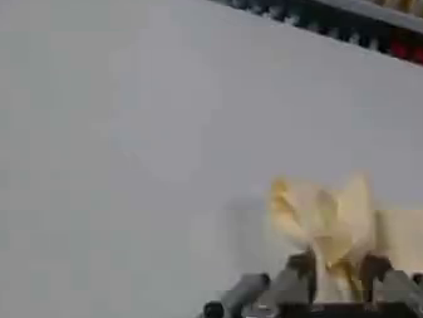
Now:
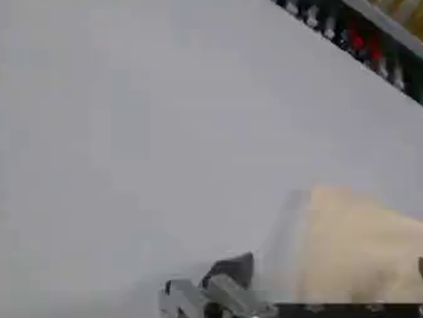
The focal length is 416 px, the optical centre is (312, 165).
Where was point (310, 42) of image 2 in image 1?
[323, 47]
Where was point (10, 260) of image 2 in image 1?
[52, 207]
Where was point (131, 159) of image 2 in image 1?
[147, 143]
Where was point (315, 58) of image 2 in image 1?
[328, 57]
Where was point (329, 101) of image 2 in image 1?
[341, 86]
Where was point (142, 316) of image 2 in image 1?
[151, 237]
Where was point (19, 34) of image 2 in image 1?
[65, 80]
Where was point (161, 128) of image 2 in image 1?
[174, 122]
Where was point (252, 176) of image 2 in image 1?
[257, 145]
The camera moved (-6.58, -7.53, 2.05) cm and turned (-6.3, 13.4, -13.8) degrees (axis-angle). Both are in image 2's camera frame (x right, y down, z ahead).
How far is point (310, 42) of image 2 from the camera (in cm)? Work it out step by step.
Same point in image 1: (323, 47)
Lens distortion: small
Corrected for the turn = (323, 47) rotated by (6.3, -13.4, 13.8) degrees = (259, -12)
Shift in y = -12 - 42 = -54 px
Pixels from centre = -12 - 165 = -177 px
Depth = (focal length · move down - pixels from centre · move ahead) / shift = (416 · (-7.53) - (-177) · 2.05) / (-54) = (-3132.48 - (-362.85)) / (-54) = -2769.63 / (-54) = 51.3 cm
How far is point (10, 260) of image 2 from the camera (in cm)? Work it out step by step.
Same point in image 1: (52, 207)
Lens distortion: small
Corrected for the turn = (52, 207) rotated by (6.3, -13.4, 13.8) degrees = (-108, 75)
Shift in y = 75 - 260 = -185 px
Pixels from centre = 75 - 165 = -90 px
Depth = (focal length · move down - pixels from centre · move ahead) / shift = (416 · (-7.53) - (-90) · 2.05) / (-185) = (-3132.48 - (-184.5)) / (-185) = -2947.98 / (-185) = 15.9 cm
